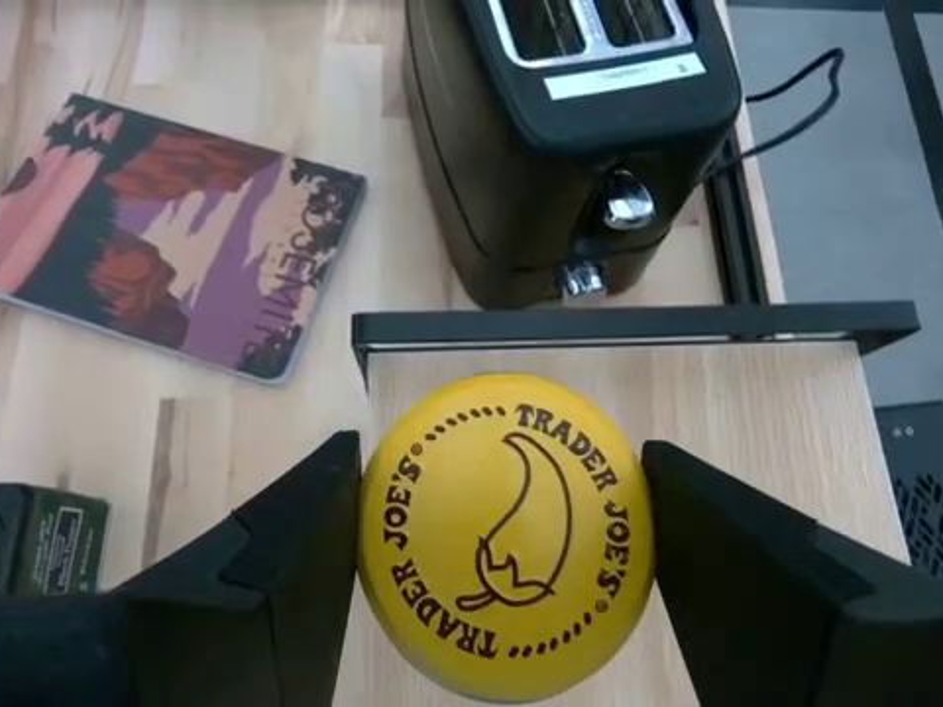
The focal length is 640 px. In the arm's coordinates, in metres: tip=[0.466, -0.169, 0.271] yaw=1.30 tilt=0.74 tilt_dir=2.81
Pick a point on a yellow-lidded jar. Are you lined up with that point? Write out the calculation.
Yellow-lidded jar: pixel (505, 525)
Going straight down, the gripper lands at: (507, 466)
Error right in the picture: about -0.002 m
Error up in the picture: about -0.011 m
Picture right, in the arm's axes = (cos(yaw), sin(yaw)) = (cos(1.30), sin(1.30)) = (0.267, 0.964)
Picture up, in the arm's axes = (-sin(yaw), cos(yaw)) = (-0.964, 0.267)
Move = error right * picture right + error up * picture up = -0.002 * (0.267, 0.964) + (-0.011) * (-0.964, 0.267) = (0.010, -0.005) m
Target = tip + move = (0.466, -0.169) + (0.010, -0.005) = (0.476, -0.174) m
Distance to move = sqrt(0.010^2 + (-0.005)^2) = 0.011 m
Lined up (within 0.02 m)? 0.011 < 0.02, so yes
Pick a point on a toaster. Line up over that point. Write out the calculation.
Toaster: pixel (570, 118)
Going straight down, the gripper lands at: (507, 466)
Error right in the picture: about 0.048 m
Error up in the picture: about 0.171 m
Picture right, in the arm's axes = (cos(yaw), sin(yaw)) = (cos(1.30), sin(1.30)) = (0.267, 0.964)
Picture up, in the arm's axes = (-sin(yaw), cos(yaw)) = (-0.964, 0.267)
Move = error right * picture right + error up * picture up = 0.048 * (0.267, 0.964) + 0.171 * (-0.964, 0.267) = (-0.152, 0.092) m
Target = tip + move = (0.466, -0.169) + (-0.152, 0.092) = (0.314, -0.077) m
Distance to move = sqrt((-0.152)^2 + 0.092^2) = 0.178 m
Lined up to begin with (within 0.02 m)? 0.178 >= 0.02, so no
